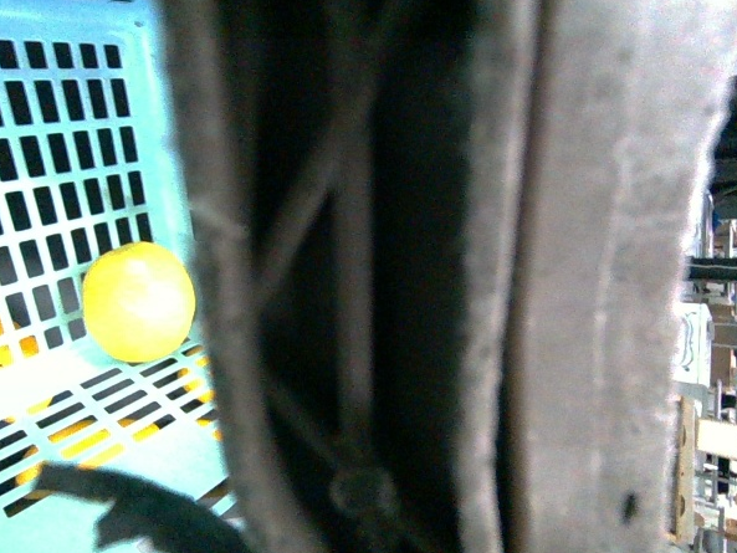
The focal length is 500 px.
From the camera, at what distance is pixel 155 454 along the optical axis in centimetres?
26.3

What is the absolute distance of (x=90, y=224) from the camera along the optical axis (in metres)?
0.299

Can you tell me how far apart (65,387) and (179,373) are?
69 millimetres

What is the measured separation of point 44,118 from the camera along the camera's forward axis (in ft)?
0.873

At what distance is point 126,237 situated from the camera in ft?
1.046

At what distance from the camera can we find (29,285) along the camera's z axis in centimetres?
28.1

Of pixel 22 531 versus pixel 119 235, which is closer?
pixel 22 531

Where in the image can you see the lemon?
(139, 301)

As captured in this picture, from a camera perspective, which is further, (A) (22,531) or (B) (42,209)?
(B) (42,209)

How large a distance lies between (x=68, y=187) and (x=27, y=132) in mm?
36

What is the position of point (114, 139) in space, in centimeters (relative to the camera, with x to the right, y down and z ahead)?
(-15.3, -8.2, 29.3)

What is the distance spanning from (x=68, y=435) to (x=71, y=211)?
13.0cm

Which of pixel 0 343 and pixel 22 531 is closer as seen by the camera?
pixel 22 531

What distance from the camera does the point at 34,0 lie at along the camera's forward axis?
22.8 cm

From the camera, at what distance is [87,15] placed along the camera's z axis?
0.257 m

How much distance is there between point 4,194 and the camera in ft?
0.840

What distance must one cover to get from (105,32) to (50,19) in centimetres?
3.2

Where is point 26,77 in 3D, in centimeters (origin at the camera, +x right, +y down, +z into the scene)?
(-17.4, -10.1, 24.6)
